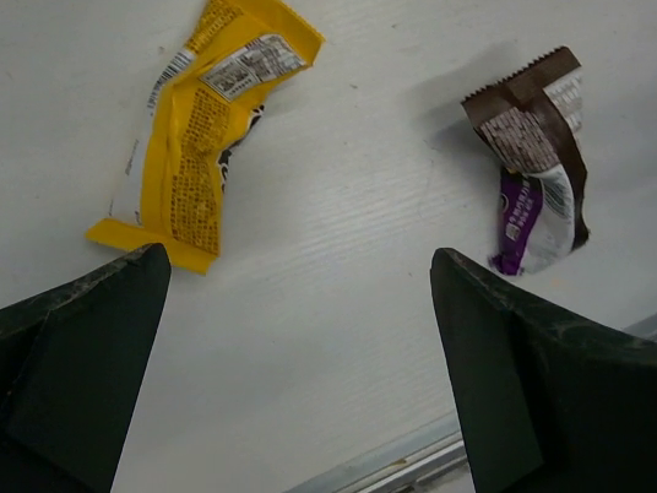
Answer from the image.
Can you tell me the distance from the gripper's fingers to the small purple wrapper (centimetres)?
16.5 cm
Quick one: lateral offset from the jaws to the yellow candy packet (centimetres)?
left 2.3 cm
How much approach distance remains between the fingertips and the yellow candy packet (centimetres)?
9.9 cm
